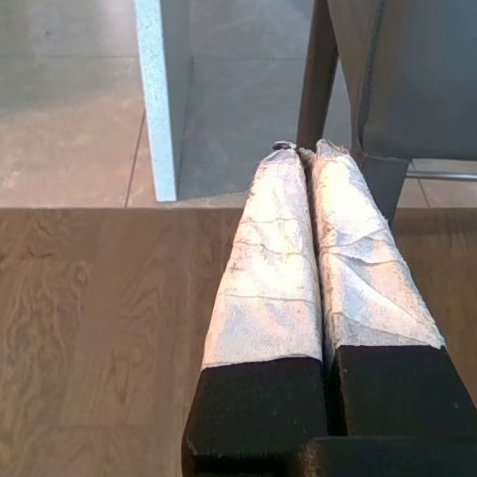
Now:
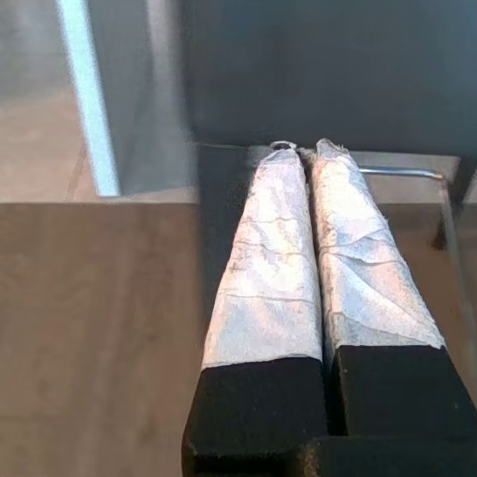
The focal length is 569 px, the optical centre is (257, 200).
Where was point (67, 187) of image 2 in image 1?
[123, 192]
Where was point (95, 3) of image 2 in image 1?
[167, 7]
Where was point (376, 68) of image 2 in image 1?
out of view
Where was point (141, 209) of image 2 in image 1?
[200, 214]
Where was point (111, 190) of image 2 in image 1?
[170, 195]
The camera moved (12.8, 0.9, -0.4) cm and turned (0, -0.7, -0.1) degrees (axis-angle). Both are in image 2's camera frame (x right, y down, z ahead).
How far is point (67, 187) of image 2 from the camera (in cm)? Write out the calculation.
Same point in image 1: (123, 192)
Lens distortion: small
Corrected for the turn = (123, 192) rotated by (0, 0.7, 0.1) degrees = (130, 192)
Shift in x = 130 − 67 = 63 px
Pixels from centre = 130 − 257 = -127 px
Depth = (focal length × move right − pixels from centre × move ahead) / shift = (569 × 12.8 − (-127) × (-0.4)) / 63 = (7283.2 − 50.8) / 63 = 7232.4 / 63 = 114.8 cm
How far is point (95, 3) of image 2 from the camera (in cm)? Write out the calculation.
Same point in image 1: (167, 7)
Lens distortion: small
Corrected for the turn = (167, 7) rotated by (0, 0.7, 0.1) degrees = (174, 7)
Shift in x = 174 − 95 = 79 px
Pixels from centre = 174 − 257 = -83 px
Depth = (focal length × move right − pixels from centre × move ahead) / shift = (569 × 12.8 − (-83) × (-0.4)) / 79 = (7283.2 − 33.2) / 79 = 7250 / 79 = 91.8 cm
